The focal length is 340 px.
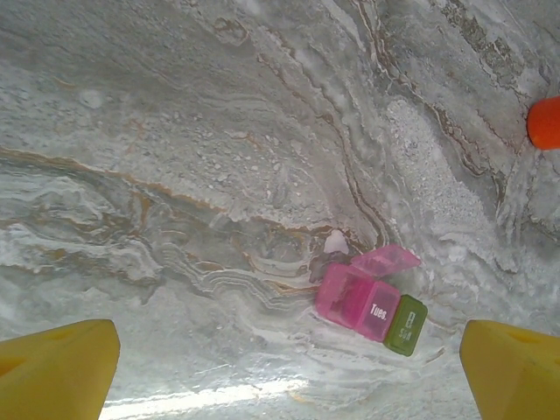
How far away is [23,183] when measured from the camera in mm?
171

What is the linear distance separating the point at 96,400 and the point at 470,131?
1.123 feet

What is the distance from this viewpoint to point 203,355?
0.21 meters

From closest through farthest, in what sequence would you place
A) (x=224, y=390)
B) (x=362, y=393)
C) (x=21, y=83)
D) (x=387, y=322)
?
(x=21, y=83), (x=224, y=390), (x=387, y=322), (x=362, y=393)

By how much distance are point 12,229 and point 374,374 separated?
0.855 ft

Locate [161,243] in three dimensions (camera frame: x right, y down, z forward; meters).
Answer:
(-0.072, 0.019, 0.201)

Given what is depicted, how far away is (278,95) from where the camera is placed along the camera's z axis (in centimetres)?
23.2

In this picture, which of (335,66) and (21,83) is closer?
(21,83)

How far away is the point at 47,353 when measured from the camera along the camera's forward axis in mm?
68

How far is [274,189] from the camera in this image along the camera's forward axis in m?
0.23

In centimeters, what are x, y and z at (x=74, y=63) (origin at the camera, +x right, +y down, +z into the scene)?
(-11.1, -7.8, 18.0)

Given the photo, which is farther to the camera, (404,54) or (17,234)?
(404,54)

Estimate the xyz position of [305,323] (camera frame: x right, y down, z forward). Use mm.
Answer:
(15, 80, 244)

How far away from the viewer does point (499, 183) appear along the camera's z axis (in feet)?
1.10

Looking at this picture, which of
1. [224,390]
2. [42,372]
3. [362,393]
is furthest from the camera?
[362,393]

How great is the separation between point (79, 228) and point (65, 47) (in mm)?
96

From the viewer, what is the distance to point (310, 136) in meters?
0.24

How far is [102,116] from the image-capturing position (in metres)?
0.19

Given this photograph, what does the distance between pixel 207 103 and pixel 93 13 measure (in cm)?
7.5

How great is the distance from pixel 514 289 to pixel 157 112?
37.3 centimetres

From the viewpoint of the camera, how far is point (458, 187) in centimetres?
31.1

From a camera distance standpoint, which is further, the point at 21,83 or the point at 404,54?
the point at 404,54

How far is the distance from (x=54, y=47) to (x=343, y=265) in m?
0.21
